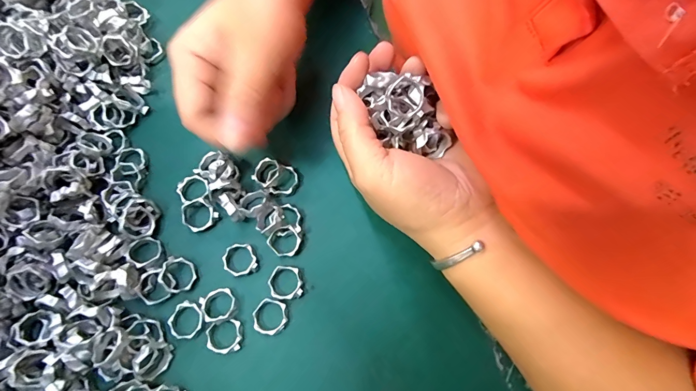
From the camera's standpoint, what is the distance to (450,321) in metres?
0.217

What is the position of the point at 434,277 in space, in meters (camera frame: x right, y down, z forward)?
(0.055, 0.052, 0.224)

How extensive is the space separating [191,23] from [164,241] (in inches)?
5.49

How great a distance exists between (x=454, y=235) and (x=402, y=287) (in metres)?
0.058

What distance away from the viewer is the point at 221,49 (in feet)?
0.614

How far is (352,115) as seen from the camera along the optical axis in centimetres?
19.0

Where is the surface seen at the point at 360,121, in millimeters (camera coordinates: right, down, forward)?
(6, -40, 189)

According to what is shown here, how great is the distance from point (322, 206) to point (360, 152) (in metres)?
0.069

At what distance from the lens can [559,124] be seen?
0.140 meters

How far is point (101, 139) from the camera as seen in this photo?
255 millimetres

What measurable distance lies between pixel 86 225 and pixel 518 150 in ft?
0.828

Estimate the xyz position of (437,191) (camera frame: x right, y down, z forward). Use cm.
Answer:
(4.5, -0.2, 18.1)

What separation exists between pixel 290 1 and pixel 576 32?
5.71 inches

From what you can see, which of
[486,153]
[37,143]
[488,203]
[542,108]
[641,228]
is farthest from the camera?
[37,143]

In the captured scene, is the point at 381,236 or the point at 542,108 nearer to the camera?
the point at 542,108

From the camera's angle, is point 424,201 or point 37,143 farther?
point 37,143

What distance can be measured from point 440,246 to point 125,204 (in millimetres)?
200

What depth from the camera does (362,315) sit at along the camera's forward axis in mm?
221

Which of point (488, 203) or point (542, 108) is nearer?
point (542, 108)

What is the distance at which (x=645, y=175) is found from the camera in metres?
0.114

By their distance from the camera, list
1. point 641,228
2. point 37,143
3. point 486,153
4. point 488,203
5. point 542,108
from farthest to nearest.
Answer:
point 37,143
point 488,203
point 486,153
point 542,108
point 641,228

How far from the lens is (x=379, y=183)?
181mm

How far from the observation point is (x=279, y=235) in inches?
9.18
